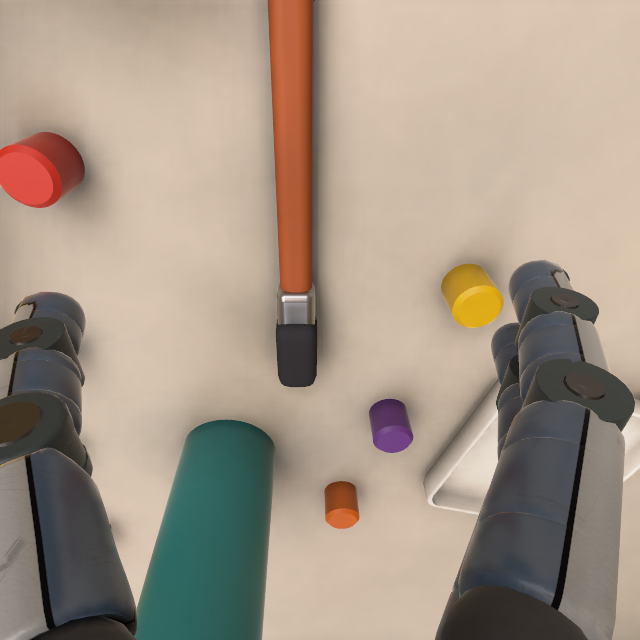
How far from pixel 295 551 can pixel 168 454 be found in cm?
14.2

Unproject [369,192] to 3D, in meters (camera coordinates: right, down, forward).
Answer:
(0.020, -0.052, 0.179)

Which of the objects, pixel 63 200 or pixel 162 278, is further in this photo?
pixel 162 278

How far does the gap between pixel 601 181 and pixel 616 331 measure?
85 mm

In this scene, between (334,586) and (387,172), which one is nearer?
(387,172)

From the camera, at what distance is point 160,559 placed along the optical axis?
0.637ft

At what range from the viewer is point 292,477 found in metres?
0.286

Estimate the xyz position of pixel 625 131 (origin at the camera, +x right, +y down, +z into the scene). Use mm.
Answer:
(117, -72, 167)

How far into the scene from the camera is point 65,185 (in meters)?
0.157

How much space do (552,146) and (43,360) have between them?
0.605 ft

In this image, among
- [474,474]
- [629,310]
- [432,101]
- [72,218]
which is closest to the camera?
[432,101]

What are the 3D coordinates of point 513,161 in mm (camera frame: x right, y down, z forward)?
(77, -63, 173)

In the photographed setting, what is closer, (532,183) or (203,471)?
(532,183)

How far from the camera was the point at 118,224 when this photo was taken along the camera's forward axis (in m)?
0.184

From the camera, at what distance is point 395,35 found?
0.148m

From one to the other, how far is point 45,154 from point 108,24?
48mm

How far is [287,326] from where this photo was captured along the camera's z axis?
0.194m

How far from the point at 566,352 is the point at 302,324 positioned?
0.416 ft

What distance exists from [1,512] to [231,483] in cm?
17.0

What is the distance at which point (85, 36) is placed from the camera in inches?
5.74

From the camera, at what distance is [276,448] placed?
0.269 meters

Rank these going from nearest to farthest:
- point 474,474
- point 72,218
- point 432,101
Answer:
point 432,101 → point 72,218 → point 474,474

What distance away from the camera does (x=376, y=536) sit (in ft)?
1.085
